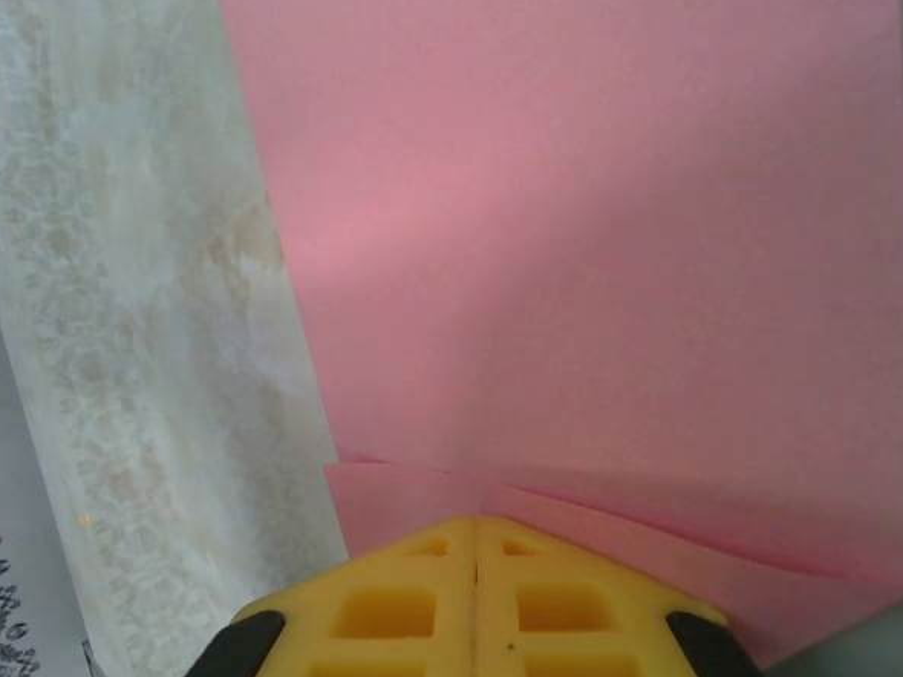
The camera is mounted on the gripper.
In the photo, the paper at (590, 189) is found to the right of the gripper.
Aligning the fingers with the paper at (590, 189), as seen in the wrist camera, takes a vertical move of 5.6 centimetres up.
